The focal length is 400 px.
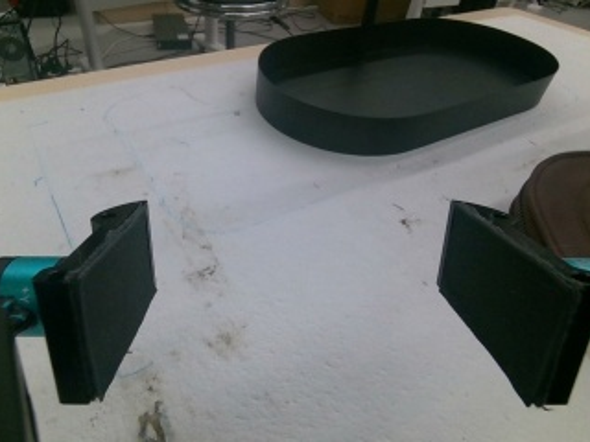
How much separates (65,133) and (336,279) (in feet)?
0.688

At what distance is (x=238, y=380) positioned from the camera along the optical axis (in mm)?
153

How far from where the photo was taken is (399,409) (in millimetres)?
155

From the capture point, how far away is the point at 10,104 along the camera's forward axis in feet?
0.927

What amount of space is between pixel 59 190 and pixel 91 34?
1.587 m

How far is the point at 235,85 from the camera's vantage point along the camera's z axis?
1.129ft

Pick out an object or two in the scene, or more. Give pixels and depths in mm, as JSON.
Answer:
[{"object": "tray", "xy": [406, 83], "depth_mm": 381}]

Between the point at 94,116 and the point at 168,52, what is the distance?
1.841 meters

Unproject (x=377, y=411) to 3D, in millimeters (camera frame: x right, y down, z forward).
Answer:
(30, 72, 152)

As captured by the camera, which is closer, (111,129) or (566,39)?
(111,129)

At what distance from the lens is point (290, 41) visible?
35.2 centimetres

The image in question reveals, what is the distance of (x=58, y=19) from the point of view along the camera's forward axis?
2.029 metres

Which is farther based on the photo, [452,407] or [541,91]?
[541,91]

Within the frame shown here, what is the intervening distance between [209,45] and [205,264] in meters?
1.943

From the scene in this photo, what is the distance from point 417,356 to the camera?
172mm

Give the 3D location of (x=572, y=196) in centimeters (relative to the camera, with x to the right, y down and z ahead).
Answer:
(14.0, -1.3, 21.4)

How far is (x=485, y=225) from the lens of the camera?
91 millimetres
